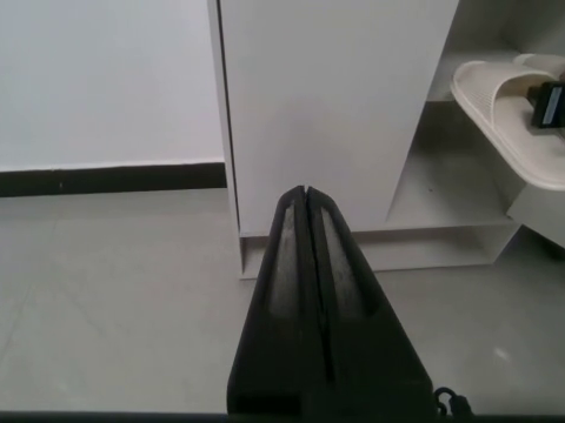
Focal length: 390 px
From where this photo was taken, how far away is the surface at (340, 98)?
0.397 meters
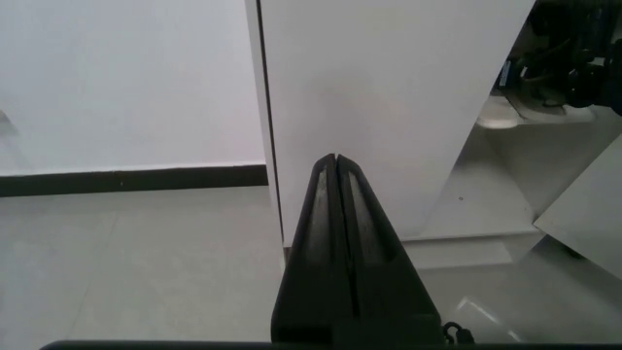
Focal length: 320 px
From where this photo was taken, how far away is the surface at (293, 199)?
0.385 meters
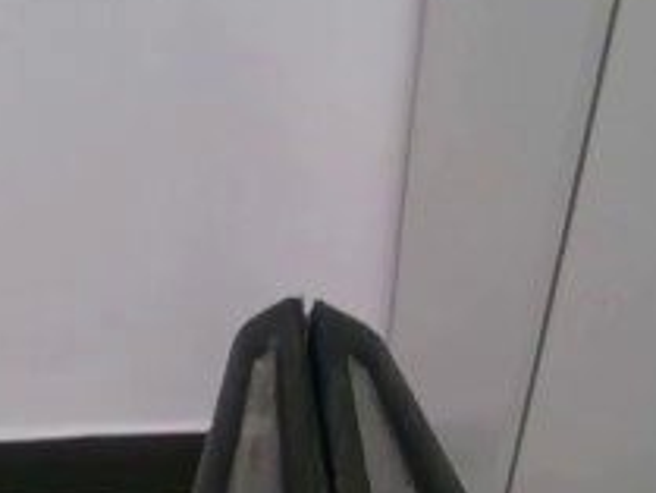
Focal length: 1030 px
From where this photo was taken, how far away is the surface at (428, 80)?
0.587 meters
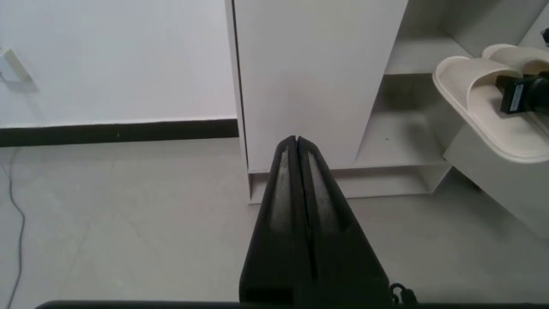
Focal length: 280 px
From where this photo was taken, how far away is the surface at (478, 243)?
0.604 meters
